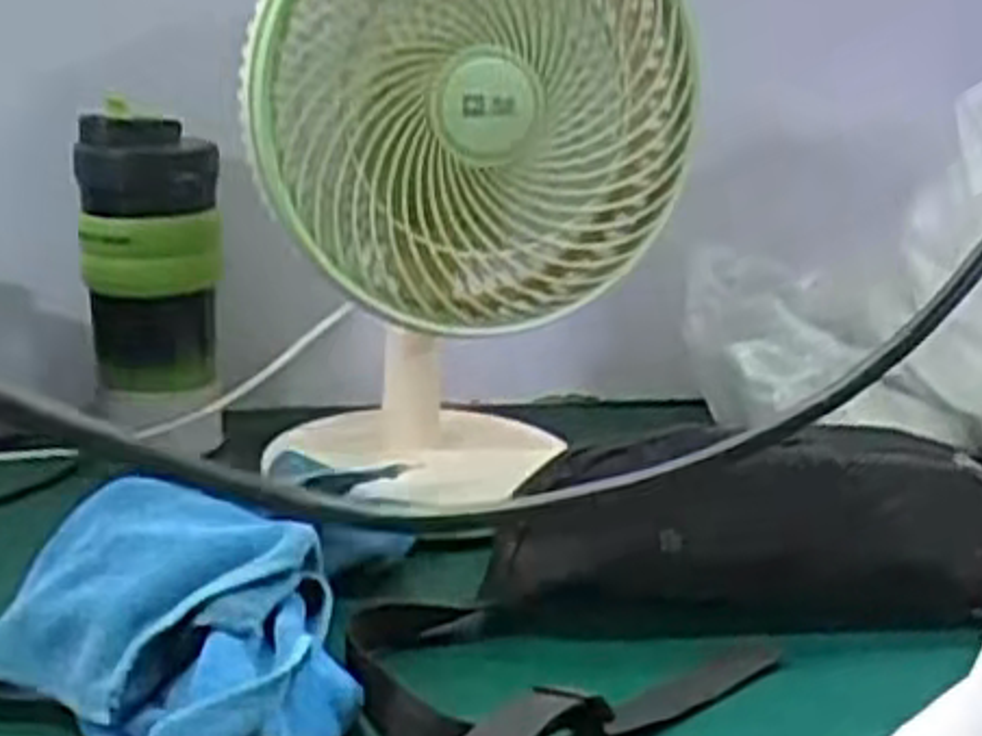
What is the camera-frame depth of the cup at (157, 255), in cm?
82.5
